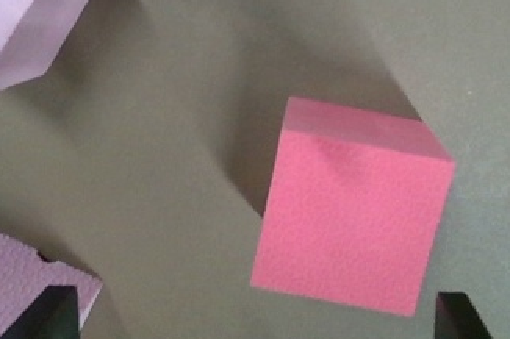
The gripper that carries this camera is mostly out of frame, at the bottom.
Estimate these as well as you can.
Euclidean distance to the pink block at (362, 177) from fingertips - 64 millimeters
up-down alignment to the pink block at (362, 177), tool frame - 30 millimeters up
